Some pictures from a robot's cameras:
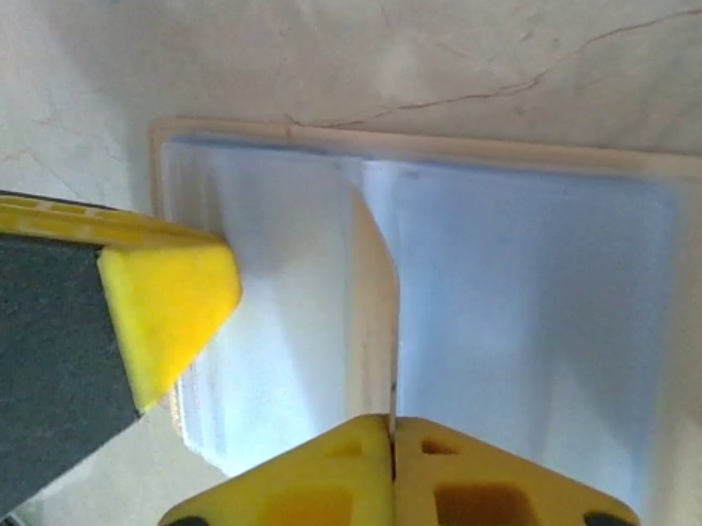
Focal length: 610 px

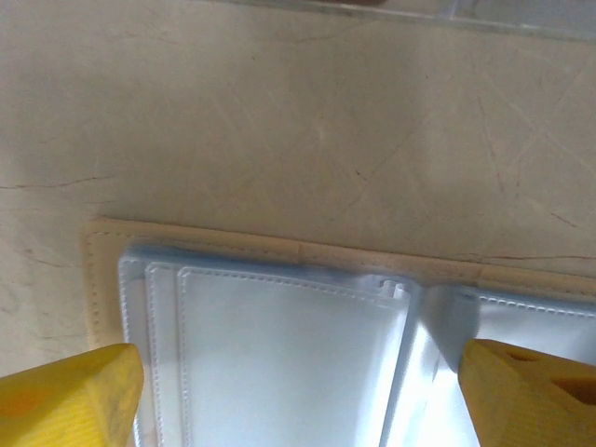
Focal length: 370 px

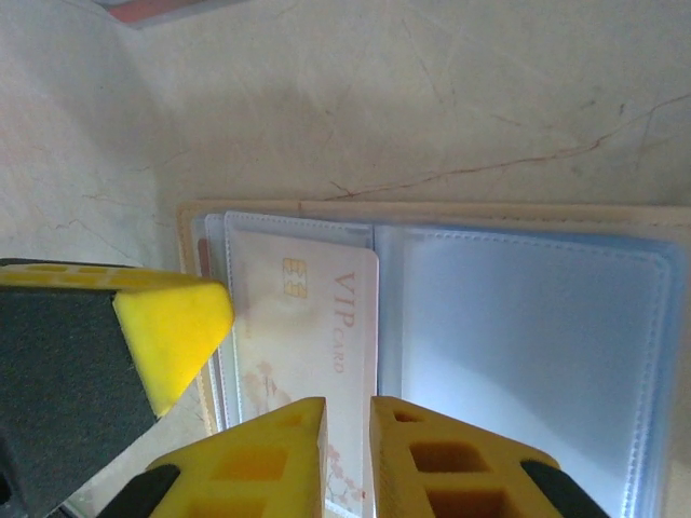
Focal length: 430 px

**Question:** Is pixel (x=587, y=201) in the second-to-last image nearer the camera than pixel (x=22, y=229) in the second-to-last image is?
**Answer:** Yes.

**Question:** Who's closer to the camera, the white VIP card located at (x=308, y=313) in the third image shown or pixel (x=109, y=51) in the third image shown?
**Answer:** The closer one is the white VIP card located at (x=308, y=313) in the third image shown.

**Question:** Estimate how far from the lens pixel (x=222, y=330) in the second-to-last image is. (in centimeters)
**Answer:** The depth is 10.3 cm.

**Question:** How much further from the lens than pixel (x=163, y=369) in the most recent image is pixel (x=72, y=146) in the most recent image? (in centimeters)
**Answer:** The gap is 8.8 cm.

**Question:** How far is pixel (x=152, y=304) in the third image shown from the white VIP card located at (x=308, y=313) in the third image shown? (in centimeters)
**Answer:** It comes to 4.4 cm.

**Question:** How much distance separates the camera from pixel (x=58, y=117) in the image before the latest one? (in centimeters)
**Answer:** That's 9.1 cm.

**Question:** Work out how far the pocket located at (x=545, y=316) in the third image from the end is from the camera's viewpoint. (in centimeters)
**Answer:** It's about 10.9 cm away.

